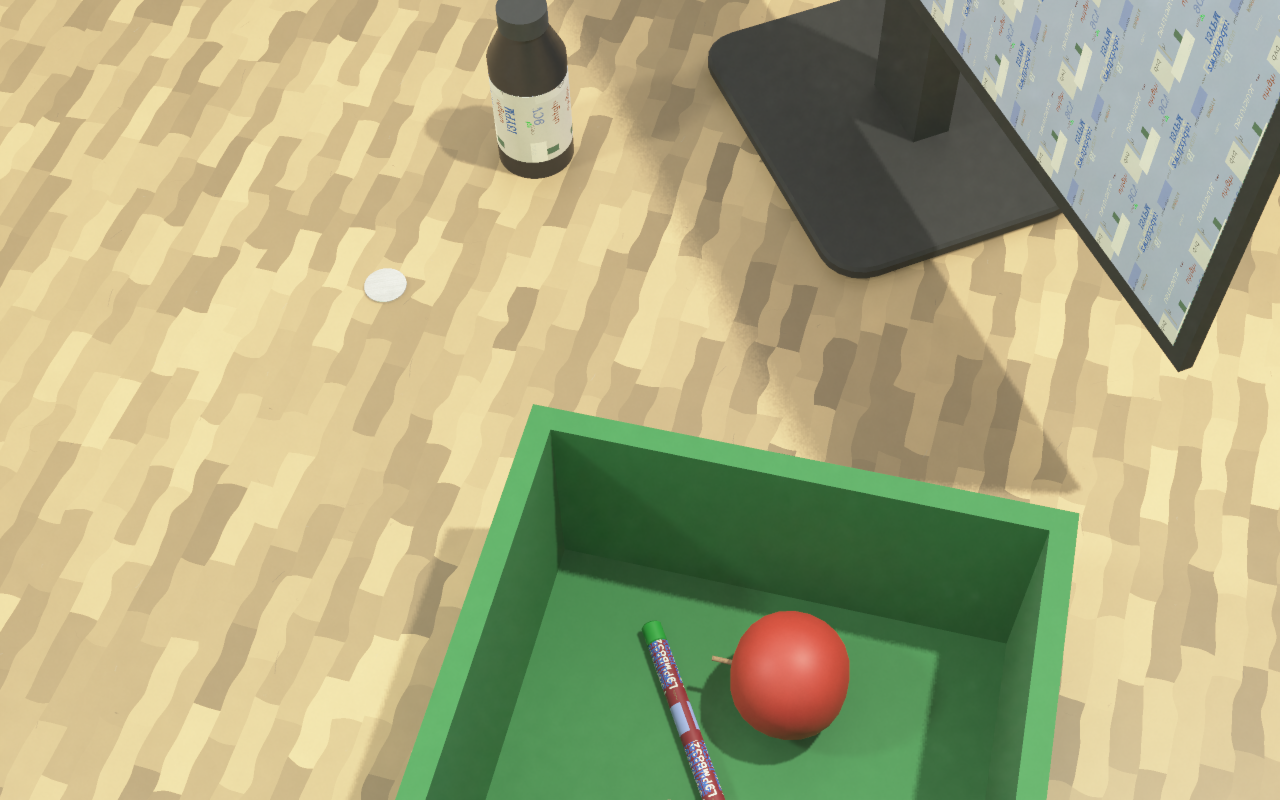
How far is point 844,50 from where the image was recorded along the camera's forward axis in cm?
106.3

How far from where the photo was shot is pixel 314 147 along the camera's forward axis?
1.037 metres

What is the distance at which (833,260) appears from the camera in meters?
0.964

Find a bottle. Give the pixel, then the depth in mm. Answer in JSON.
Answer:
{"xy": [530, 90], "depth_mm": 954}

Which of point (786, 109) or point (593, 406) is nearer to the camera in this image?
point (593, 406)

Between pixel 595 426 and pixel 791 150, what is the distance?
32.0 centimetres

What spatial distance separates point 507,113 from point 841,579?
0.358m

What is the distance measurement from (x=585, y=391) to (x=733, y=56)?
276 millimetres

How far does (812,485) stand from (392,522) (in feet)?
0.827

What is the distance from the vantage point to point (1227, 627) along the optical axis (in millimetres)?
834

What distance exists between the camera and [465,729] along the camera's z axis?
2.340 feet

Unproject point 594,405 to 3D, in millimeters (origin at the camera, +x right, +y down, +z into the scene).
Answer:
(-26, 3, 920)

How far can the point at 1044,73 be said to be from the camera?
0.810 meters

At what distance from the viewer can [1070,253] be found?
975 mm

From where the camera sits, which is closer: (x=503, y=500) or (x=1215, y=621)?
(x=503, y=500)

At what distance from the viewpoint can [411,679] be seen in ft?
2.711

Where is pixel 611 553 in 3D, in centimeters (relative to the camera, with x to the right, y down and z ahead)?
(-1.5, 8.1, 85.5)
